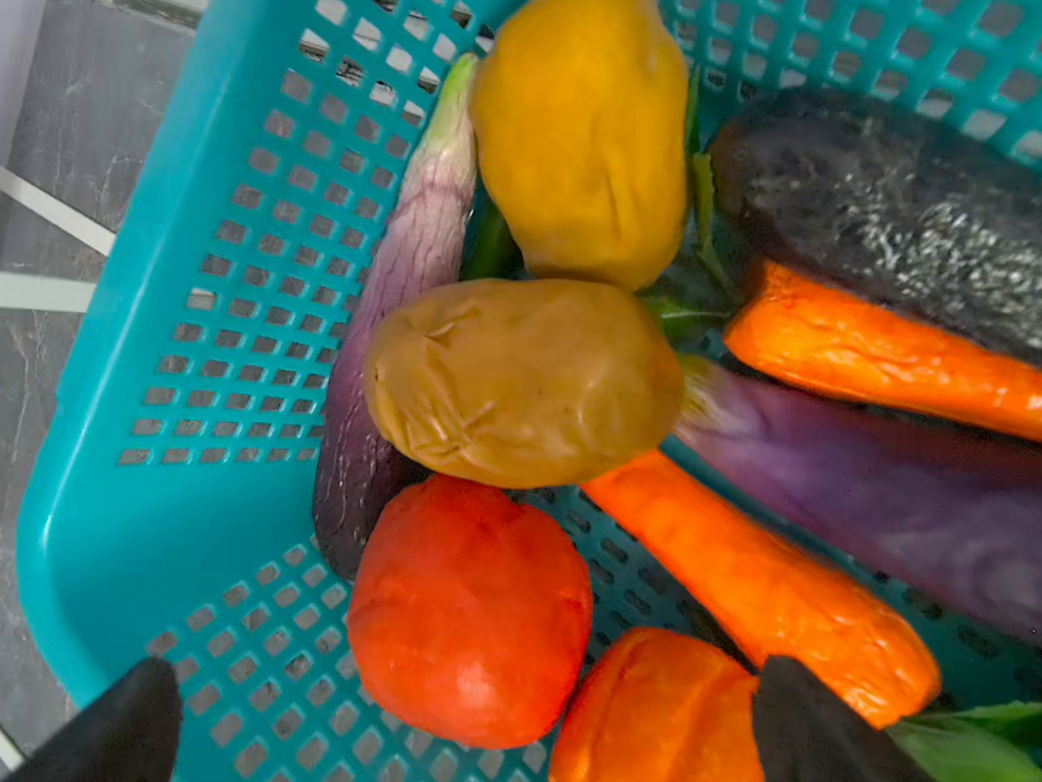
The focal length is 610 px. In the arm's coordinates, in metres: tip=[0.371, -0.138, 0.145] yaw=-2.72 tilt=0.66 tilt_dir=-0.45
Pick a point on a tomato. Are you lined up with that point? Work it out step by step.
Tomato: pixel (467, 611)
Spot straight below the gripper: (609, 524)
Gap right in the image ≈ -0.025 m
Gap up in the image ≈ -0.013 m
Image right, in the arm's axes = (cos(yaw), sin(yaw)) = (cos(-2.72), sin(-2.72)) = (-0.912, -0.409)
Image up, in the arm's axes = (-sin(yaw), cos(yaw)) = (0.409, -0.912)
Move = gap right * image right + gap up * image up = -0.025 * (-0.912, -0.409) + (-0.013) * (0.409, -0.912) = (0.017, 0.022) m
New position = tip + move = (0.371, -0.138) + (0.017, 0.022) = (0.388, -0.116) m
Length of the move = sqrt(0.017^2 + 0.022^2) = 0.028 m
Lined up (within 0.02 m)? 0.028 >= 0.02, so no
